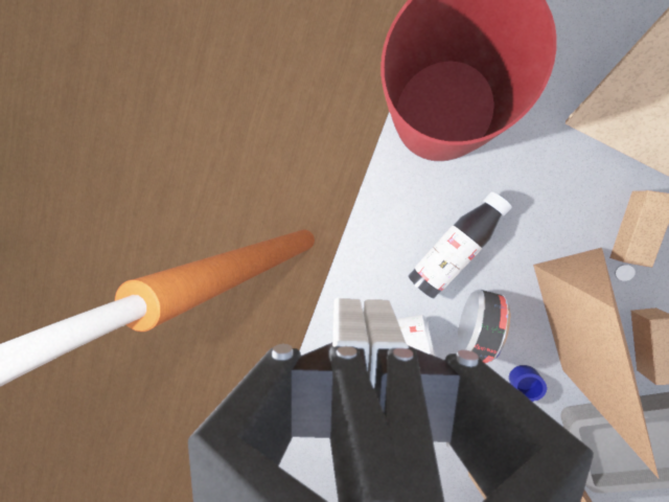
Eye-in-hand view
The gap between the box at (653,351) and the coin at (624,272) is 1.5 inches.
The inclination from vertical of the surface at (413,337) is 51°.
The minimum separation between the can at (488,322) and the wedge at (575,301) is 1.9 inches.
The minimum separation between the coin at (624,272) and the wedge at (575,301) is 0.2 inches.
